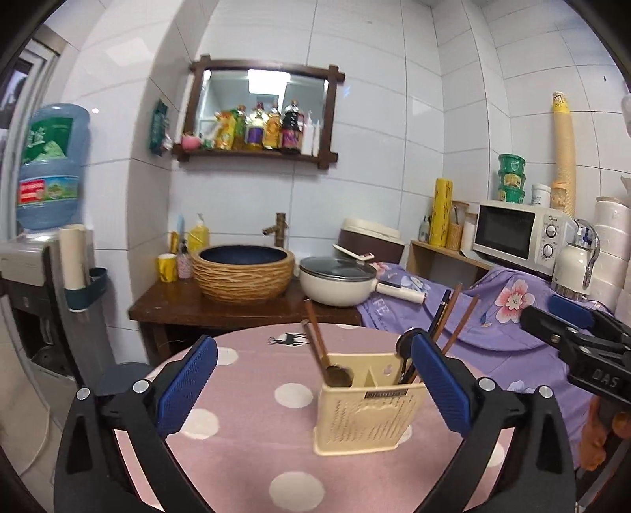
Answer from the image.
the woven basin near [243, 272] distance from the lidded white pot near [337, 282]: 29.5 cm.
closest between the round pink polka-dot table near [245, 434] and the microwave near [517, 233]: The round pink polka-dot table.
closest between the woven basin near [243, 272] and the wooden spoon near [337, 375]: The wooden spoon.
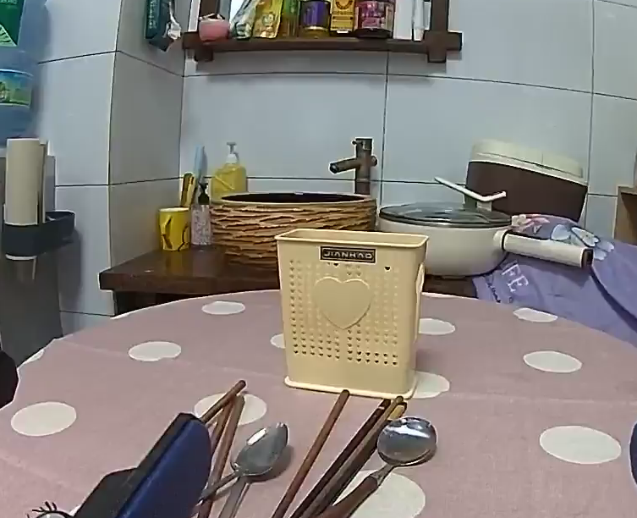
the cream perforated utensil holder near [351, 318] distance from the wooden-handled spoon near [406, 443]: 14.4 cm.
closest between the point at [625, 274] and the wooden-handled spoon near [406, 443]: The wooden-handled spoon near [406, 443].
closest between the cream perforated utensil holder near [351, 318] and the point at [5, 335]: The cream perforated utensil holder near [351, 318].
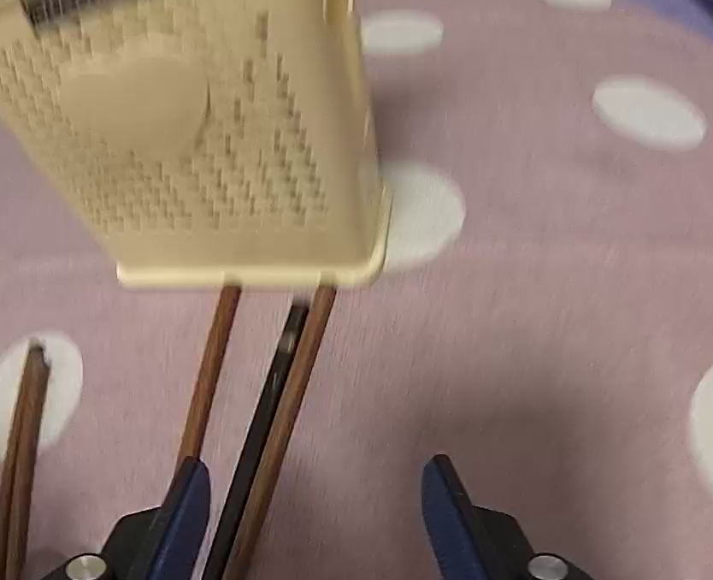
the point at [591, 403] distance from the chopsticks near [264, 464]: 11.7 cm.
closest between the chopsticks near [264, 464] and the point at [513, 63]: The chopsticks near [264, 464].
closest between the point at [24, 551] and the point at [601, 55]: The point at [24, 551].
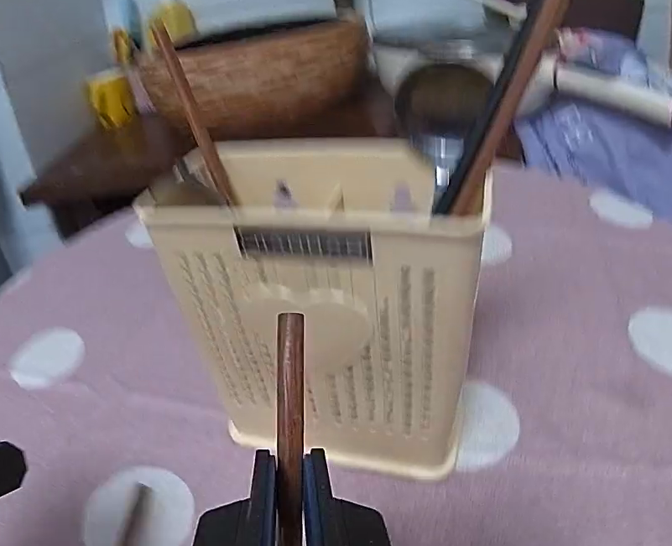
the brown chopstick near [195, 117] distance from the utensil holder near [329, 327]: 12.6 cm.
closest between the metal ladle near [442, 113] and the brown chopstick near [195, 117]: The metal ladle.
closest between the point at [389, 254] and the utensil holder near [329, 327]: The point at [389, 254].
